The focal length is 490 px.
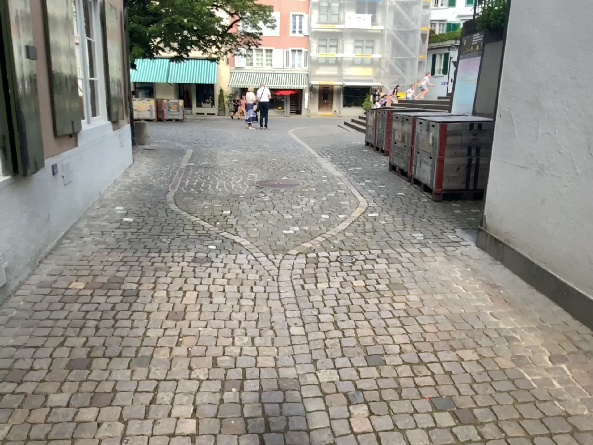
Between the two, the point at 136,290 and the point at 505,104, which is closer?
the point at 136,290

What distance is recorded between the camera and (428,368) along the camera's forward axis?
8.23ft

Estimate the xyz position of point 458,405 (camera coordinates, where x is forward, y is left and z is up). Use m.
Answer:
(2.23, -0.76, -0.83)

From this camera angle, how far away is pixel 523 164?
356cm

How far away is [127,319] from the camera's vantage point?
9.59 ft

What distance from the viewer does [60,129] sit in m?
4.30

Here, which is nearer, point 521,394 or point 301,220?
point 521,394

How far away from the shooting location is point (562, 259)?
3109mm

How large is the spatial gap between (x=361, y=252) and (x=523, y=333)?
1543 millimetres

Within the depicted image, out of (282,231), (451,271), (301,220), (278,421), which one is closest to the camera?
(278,421)

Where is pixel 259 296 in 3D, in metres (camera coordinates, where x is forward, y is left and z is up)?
(3.33, 0.22, -0.50)

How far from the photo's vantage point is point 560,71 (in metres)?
3.14

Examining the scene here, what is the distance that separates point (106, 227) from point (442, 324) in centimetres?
310

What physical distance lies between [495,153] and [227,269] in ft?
7.55

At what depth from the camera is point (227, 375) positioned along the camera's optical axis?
8.01 feet

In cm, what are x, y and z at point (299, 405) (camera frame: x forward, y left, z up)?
(224, -3, -83)

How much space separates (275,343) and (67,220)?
8.18 ft

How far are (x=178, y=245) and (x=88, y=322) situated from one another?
141 cm

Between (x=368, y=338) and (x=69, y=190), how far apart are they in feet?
9.82

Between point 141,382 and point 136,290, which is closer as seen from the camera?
point 141,382

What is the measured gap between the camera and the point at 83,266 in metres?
3.66

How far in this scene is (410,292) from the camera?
3.39 meters

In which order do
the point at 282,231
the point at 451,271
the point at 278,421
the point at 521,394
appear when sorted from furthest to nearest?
the point at 282,231
the point at 451,271
the point at 521,394
the point at 278,421
